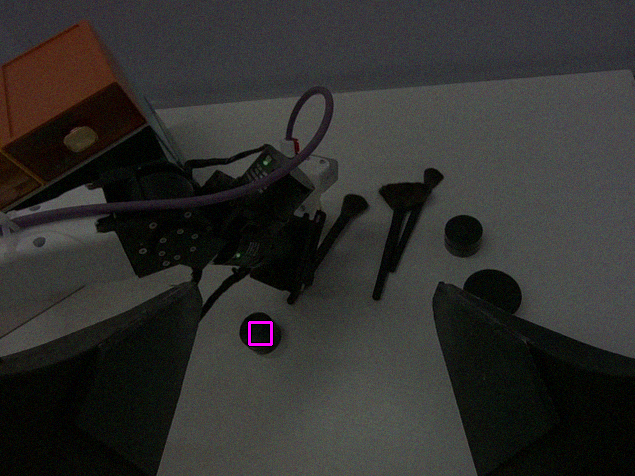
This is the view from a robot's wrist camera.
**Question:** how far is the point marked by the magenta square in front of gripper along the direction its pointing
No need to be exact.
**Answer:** Approx. 6 inches

